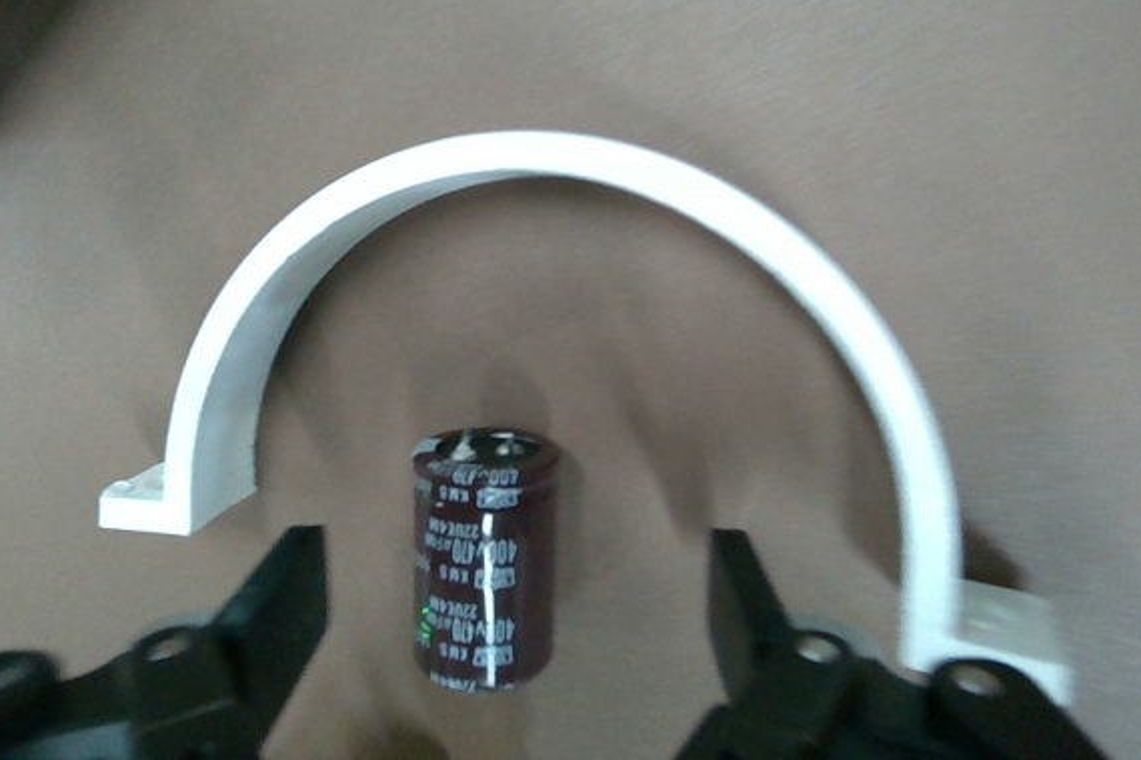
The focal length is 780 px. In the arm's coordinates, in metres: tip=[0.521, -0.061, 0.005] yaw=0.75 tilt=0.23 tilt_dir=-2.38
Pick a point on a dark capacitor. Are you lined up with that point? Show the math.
Dark capacitor: at (487, 557)
Where the gripper would land: (516, 581)
Offset right in the picture ≈ 0.000 m
Offset up in the picture ≈ 0.013 m
Picture right, in the arm's axes = (cos(yaw), sin(yaw)) = (cos(0.75), sin(0.75)) = (0.732, 0.682)
Picture up, in the arm's axes = (-sin(yaw), cos(yaw)) = (-0.682, 0.732)
Move = offset right * picture right + offset up * picture up = 0.000 * (0.732, 0.682) + 0.013 * (-0.682, 0.732) = (-0.009, 0.010) m
Goal = tip + move = (0.521, -0.061) + (-0.009, 0.010) = (0.512, -0.051) m
Distance to move = sqrt((-0.009)^2 + 0.010^2) = 0.013 m
Lined up (within 0.02 m)? 0.013 < 0.02, so yes
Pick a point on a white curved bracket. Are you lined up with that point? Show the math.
White curved bracket: at (581, 157)
Where the gripper would land: (516, 581)
Offset right in the picture ≈ 0.019 m
Offset up in the picture ≈ 0.088 m
Picture right, in the arm's axes = (cos(yaw), sin(yaw)) = (cos(0.75), sin(0.75)) = (0.732, 0.682)
Picture up, in the arm's axes = (-sin(yaw), cos(yaw)) = (-0.682, 0.732)
Move = offset right * picture right + offset up * picture up = 0.019 * (0.732, 0.682) + 0.088 * (-0.682, 0.732) = (-0.046, 0.077) m
Goal = tip + move = (0.521, -0.061) + (-0.046, 0.077) = (0.475, 0.016) m
Distance to move = sqrt((-0.046)^2 + 0.077^2) = 0.090 m
Lined up (within 0.02 m)? 0.090 >= 0.02, so no
